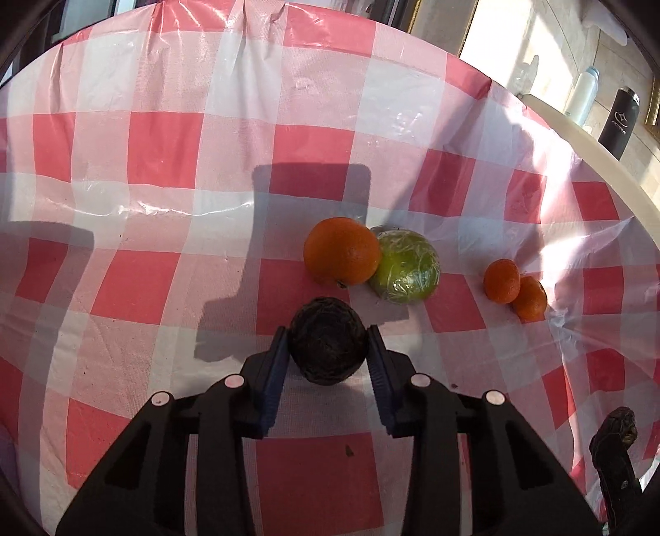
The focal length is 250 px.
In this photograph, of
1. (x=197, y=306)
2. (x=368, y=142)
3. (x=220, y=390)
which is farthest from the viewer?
(x=368, y=142)

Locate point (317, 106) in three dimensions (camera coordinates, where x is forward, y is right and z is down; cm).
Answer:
(13.8, -0.7, -10.6)

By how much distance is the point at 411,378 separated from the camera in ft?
0.25

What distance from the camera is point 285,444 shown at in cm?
9.7

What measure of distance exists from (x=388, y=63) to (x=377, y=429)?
21.7 centimetres

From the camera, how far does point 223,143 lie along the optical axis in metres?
0.14

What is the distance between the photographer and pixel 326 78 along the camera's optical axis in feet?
0.41

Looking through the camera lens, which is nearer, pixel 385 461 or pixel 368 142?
pixel 385 461

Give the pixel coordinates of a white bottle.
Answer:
[582, 97]

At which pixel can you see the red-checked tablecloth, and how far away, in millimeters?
(165, 140), 125 millimeters

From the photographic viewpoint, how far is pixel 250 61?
0.11 meters

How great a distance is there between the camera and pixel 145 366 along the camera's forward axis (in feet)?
0.33

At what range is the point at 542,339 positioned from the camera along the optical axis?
0.584 ft

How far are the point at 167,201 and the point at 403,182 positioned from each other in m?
0.18

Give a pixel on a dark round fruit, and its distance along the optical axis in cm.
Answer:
(328, 344), 10.4 cm

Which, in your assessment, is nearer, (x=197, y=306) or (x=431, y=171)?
(x=197, y=306)

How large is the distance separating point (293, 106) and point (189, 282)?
0.13 metres

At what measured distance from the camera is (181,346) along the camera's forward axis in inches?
4.52

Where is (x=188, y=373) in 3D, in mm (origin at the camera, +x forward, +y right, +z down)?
(107, -71, 51)

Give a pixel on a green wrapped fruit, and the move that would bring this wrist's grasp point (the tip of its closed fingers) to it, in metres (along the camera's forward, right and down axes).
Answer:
(406, 268), offset (0.025, 0.050, -0.037)

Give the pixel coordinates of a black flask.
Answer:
[619,124]

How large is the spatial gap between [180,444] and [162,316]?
8.7 centimetres
